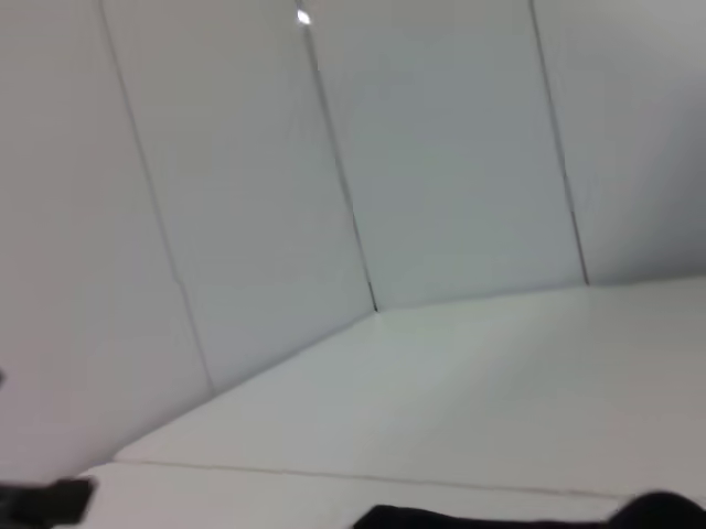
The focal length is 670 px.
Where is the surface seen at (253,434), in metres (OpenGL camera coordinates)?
(-0.119, -0.188, -0.751)

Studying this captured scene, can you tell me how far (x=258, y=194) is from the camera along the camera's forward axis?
1058mm

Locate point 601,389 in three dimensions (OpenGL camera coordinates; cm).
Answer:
(21.7, -11.0, -60.4)

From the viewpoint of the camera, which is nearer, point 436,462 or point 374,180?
point 436,462

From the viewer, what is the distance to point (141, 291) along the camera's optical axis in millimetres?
887

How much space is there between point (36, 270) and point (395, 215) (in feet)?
1.961

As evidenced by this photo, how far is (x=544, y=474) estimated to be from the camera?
47.7 cm

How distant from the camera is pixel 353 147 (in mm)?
1189

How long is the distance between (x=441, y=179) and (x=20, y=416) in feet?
2.297

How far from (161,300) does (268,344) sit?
20.5 centimetres

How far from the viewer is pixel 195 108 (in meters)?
0.978

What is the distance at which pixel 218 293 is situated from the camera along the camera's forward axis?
0.985 meters

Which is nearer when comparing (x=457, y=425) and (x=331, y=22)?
(x=457, y=425)

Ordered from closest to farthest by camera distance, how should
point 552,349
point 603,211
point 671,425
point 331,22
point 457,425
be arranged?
1. point 671,425
2. point 457,425
3. point 552,349
4. point 603,211
5. point 331,22

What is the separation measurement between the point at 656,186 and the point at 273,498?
2.210ft

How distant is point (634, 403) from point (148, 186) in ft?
2.160

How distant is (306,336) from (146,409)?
31.2cm

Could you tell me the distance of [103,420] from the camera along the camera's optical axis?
0.831m

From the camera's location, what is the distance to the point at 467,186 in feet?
3.567

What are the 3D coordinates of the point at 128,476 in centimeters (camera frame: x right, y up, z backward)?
(-25.0, -22.7, -73.1)

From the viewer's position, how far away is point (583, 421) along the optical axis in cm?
54.7

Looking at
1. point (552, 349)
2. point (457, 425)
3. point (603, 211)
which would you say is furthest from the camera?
point (603, 211)
